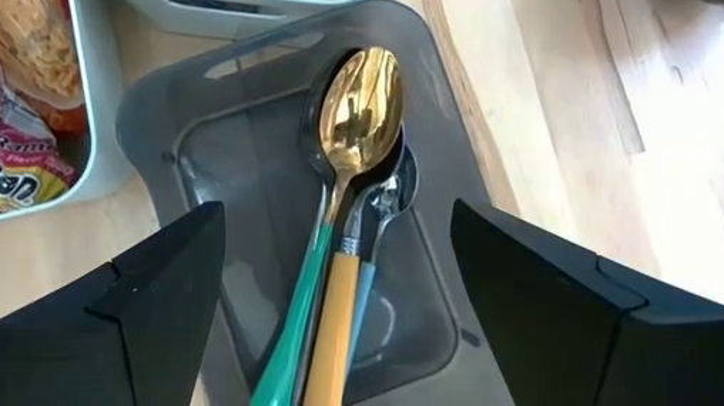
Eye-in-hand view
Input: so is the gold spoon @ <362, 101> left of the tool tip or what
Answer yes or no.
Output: no
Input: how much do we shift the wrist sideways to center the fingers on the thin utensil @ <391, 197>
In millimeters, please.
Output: Looks like 36 millimeters right.
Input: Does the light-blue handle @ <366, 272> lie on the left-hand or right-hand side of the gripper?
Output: Right!
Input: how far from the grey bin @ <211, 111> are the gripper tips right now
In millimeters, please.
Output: Distance is 178 millimeters.
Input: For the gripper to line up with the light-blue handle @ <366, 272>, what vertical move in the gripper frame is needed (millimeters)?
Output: I'd say 95 millimeters down.
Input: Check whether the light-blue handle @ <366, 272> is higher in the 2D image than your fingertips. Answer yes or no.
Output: No.
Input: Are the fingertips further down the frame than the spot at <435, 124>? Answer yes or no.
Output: Yes.
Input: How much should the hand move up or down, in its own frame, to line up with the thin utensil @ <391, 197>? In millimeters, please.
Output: Move 58 millimeters down.
